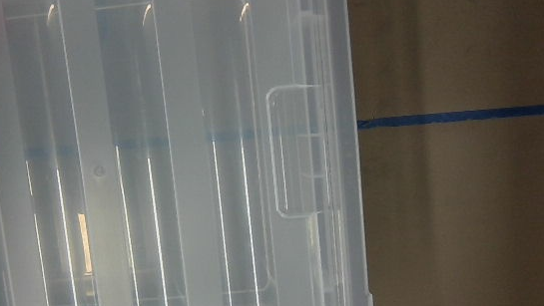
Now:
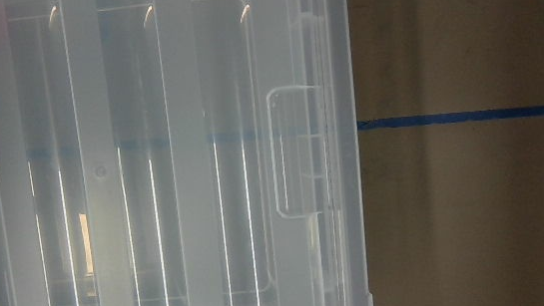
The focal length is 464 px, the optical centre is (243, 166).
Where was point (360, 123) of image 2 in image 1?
[360, 122]
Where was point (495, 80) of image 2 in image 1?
[495, 79]
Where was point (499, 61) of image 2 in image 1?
[499, 60]
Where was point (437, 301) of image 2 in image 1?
[437, 300]
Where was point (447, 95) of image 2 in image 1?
[447, 94]
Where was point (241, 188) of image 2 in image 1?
[240, 188]
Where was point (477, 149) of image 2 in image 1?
[477, 148]
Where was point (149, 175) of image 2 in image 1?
[148, 175]
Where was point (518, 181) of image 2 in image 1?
[518, 181]
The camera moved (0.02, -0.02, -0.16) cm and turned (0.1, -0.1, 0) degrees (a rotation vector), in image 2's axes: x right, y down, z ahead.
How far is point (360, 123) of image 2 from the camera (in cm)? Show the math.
Same point in image 1: (360, 122)
Lens distortion: small
With the camera's turn undone = (360, 122) rotated by (-0.1, 0.1, 0) degrees = (361, 123)
Parallax in x = 361 − 360 = 1 px, too small to triangulate
Depth by eye ≈ 47.5 cm
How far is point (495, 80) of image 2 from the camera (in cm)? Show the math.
Same point in image 1: (495, 79)
Lens distortion: small
With the camera's turn undone = (495, 79) rotated by (-0.1, 0.1, 0) degrees = (496, 80)
Parallax in x = 496 − 495 = 1 px, too small to triangulate
Depth by eye ≈ 46.9 cm
